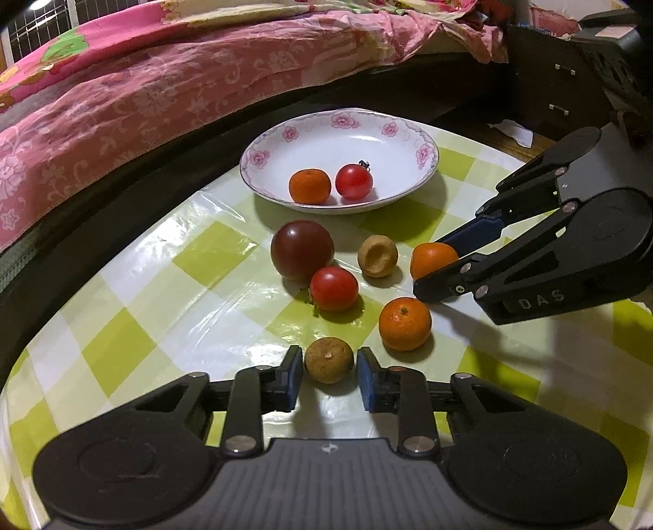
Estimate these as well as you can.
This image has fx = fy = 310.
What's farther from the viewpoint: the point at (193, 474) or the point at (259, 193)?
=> point at (259, 193)
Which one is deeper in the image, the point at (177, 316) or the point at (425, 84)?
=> point at (425, 84)
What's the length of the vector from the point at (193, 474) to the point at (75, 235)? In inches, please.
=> 10.6
